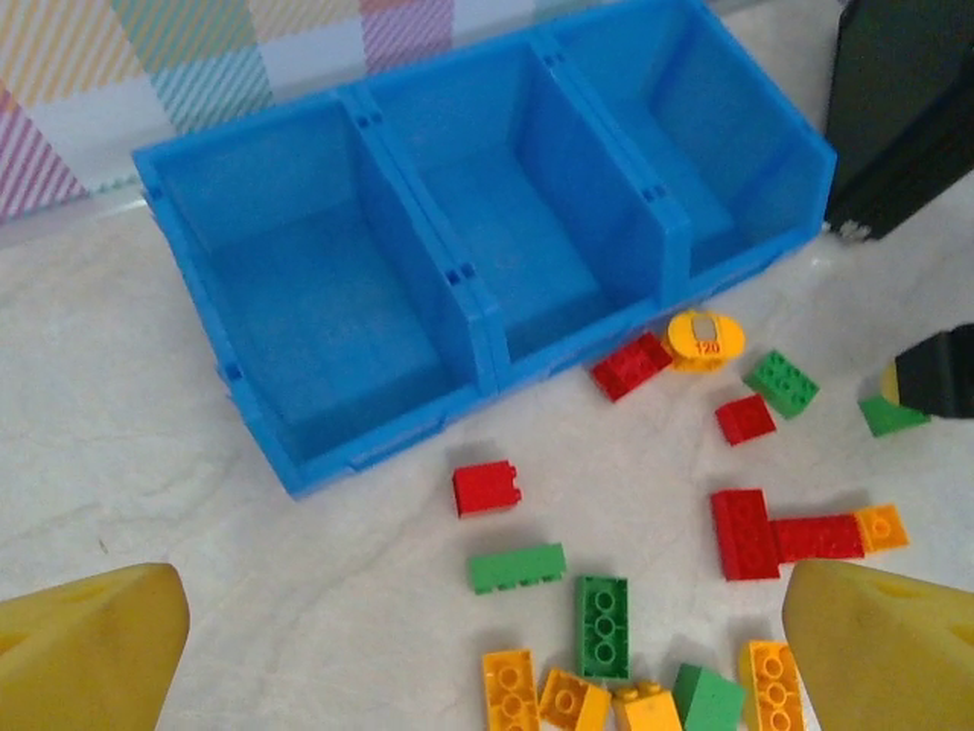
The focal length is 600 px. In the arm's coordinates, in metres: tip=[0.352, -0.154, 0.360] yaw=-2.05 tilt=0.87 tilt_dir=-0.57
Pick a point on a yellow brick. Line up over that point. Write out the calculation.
Yellow brick: at (509, 670)
Where the gripper would land: (425, 619)
Offset right in the image ~ 0.054 m
Offset up in the image ~ -0.030 m
Image right, in the arm's axes = (cos(yaw), sin(yaw)) = (cos(-2.05), sin(-2.05)) = (-0.461, -0.887)
Image up, in the arm's axes = (-sin(yaw), cos(yaw)) = (0.887, -0.461)
Move = offset right * image right + offset up * image up = 0.054 * (-0.461, -0.887) + (-0.030) * (0.887, -0.461) = (-0.052, -0.034) m
Target = tip + move = (0.352, -0.154) + (-0.052, -0.034) = (0.300, -0.188) m
Length of the move = sqrt((-0.052)**2 + (-0.034)**2) = 0.062 m
Lined up before moving (within 0.02 m)? 0.062 >= 0.02, so no
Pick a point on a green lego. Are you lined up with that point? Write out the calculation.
Green lego: at (603, 594)
Where the gripper would land: (425, 619)
Offset right in the image ~ 0.121 m
Offset up in the image ~ 0.015 m
Image right, in the arm's axes = (cos(yaw), sin(yaw)) = (cos(-2.05), sin(-2.05)) = (-0.461, -0.887)
Image up, in the arm's axes = (-sin(yaw), cos(yaw)) = (0.887, -0.461)
Move = offset right * image right + offset up * image up = 0.121 * (-0.461, -0.887) + 0.015 * (0.887, -0.461) = (-0.042, -0.114) m
Target = tip + move = (0.352, -0.154) + (-0.042, -0.114) = (0.310, -0.268) m
Length of the move = sqrt((-0.042)**2 + (-0.114)**2) = 0.121 m
Lined up (within 0.02 m)? 0.121 >= 0.02, so no
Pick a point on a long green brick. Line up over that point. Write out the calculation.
Long green brick: at (539, 564)
Where the gripper would land: (425, 619)
Offset right in the image ~ 0.074 m
Offset up in the image ~ 0.034 m
Image right, in the arm's axes = (cos(yaw), sin(yaw)) = (cos(-2.05), sin(-2.05)) = (-0.461, -0.887)
Image up, in the arm's axes = (-sin(yaw), cos(yaw)) = (0.887, -0.461)
Move = offset right * image right + offset up * image up = 0.074 * (-0.461, -0.887) + 0.034 * (0.887, -0.461) = (-0.004, -0.081) m
Target = tip + move = (0.352, -0.154) + (-0.004, -0.081) = (0.348, -0.235) m
Length of the move = sqrt((-0.004)**2 + (-0.081)**2) = 0.081 m
Lined up before moving (within 0.02 m)? 0.081 >= 0.02, so no
